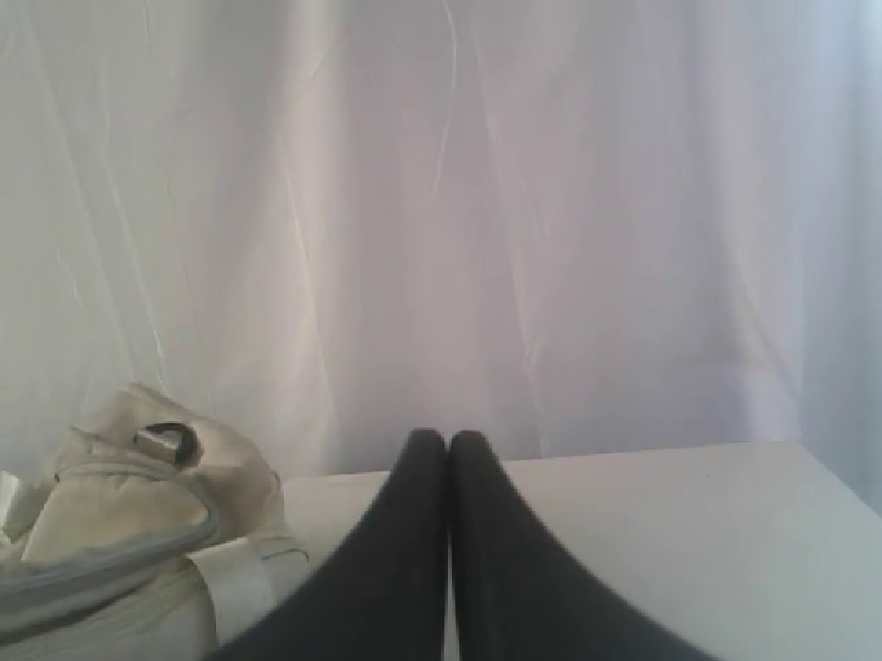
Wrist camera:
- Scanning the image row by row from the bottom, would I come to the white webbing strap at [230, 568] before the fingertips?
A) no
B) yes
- B
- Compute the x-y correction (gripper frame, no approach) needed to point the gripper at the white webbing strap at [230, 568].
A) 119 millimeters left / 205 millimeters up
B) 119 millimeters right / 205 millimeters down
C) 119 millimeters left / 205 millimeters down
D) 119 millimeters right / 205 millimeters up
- C
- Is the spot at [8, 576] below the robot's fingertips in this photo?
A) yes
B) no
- A
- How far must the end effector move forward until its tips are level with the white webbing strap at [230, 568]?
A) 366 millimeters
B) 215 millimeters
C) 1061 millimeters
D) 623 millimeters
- B
